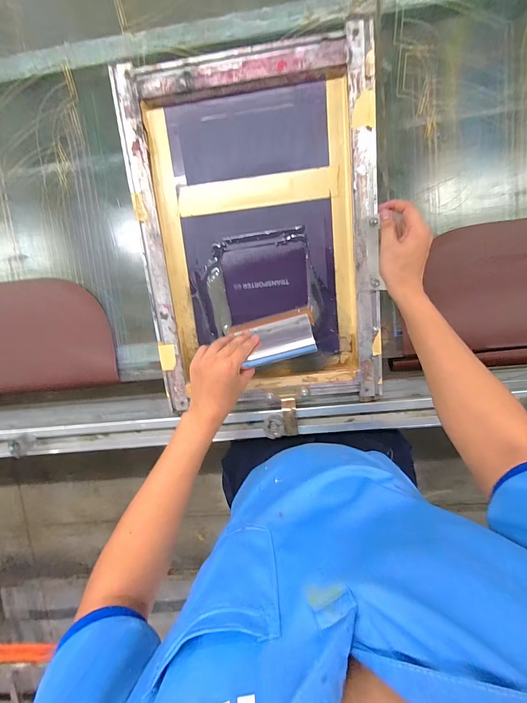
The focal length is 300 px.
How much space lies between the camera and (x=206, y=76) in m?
0.454

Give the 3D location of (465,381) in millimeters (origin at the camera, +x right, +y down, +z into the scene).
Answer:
(242, 36, 365)

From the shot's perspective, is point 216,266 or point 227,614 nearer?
point 227,614

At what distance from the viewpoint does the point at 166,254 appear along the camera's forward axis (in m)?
0.533

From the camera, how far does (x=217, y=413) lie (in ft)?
1.422

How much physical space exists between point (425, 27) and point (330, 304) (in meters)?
0.461

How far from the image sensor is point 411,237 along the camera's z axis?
0.419 m

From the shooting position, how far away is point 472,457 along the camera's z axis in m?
0.352

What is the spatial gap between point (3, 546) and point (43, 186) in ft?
5.855

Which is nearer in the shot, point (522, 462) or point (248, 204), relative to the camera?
point (522, 462)

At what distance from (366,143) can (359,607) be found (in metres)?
0.556

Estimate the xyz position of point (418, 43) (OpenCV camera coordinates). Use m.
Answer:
(0.250, -0.496, 0.491)

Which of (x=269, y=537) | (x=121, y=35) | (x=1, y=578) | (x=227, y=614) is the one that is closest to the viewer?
(x=227, y=614)

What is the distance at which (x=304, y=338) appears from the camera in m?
0.474

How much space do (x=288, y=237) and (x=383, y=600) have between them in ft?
1.593

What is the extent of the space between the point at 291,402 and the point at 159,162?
1.529 feet

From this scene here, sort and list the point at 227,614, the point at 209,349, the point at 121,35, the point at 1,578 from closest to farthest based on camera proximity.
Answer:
the point at 227,614 → the point at 209,349 → the point at 121,35 → the point at 1,578

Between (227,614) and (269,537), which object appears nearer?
(227,614)

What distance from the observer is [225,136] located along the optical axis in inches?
19.25

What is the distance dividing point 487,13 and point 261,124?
0.396m

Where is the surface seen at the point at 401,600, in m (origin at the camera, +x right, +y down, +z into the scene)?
(0.088, 0.158, 0.193)

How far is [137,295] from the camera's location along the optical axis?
23.21 inches

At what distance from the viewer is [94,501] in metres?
1.451
